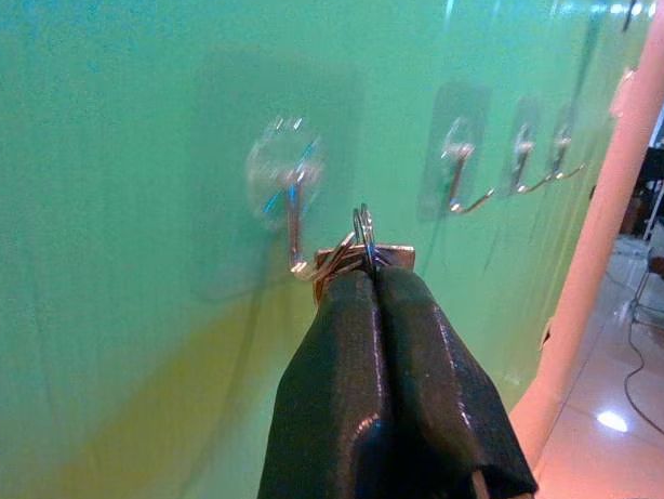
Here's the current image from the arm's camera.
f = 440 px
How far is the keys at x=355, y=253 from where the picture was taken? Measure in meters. About 0.108 meters.
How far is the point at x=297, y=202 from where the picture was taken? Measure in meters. About 0.111 meters.
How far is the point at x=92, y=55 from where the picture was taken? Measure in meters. About 0.070 meters.
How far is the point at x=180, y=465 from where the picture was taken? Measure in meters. About 0.112 meters.
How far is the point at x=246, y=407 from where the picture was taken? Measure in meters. About 0.123 meters.
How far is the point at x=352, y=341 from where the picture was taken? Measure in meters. About 0.069 meters.
